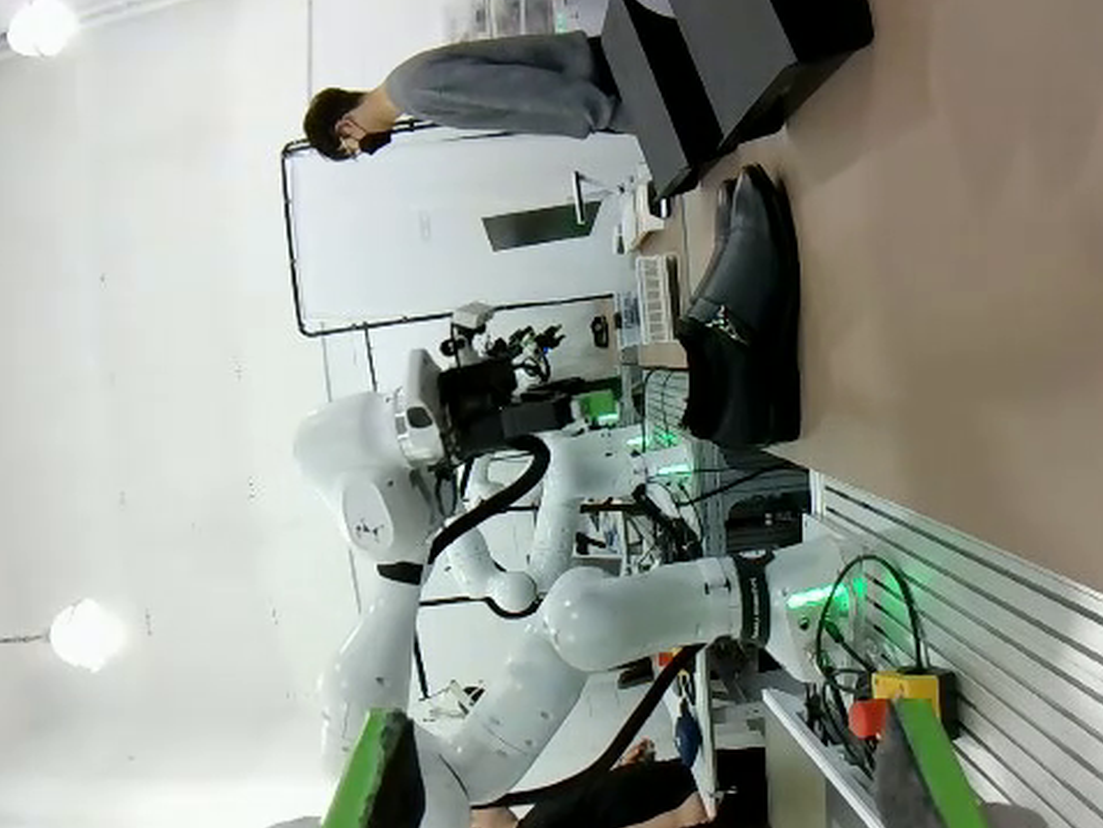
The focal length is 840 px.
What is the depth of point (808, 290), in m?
0.728
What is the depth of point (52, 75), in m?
4.137
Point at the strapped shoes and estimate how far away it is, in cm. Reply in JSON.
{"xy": [745, 315], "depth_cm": 75.4}
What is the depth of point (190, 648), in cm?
480.4
